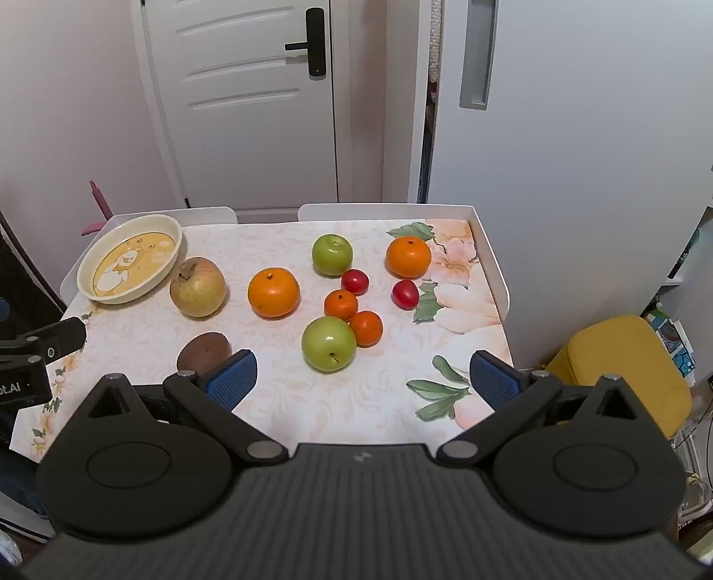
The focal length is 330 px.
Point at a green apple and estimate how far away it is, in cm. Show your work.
Pixel: (328, 337)
Edges: (316, 319), (340, 368)
Size in the image = sqrt((340 - 316)^2 + (368 - 319)^2) = 55 px
Actual size ≈ 5.4 cm
Distance = focal length * actual size / size in the image = 330 * 5.4 / 55 = 32.4 cm
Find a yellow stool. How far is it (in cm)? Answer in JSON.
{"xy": [622, 345], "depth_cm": 68.2}
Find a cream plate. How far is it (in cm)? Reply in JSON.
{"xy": [134, 256], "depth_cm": 46.2}
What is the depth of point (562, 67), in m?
0.382
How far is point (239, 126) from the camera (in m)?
1.226
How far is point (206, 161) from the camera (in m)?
1.330
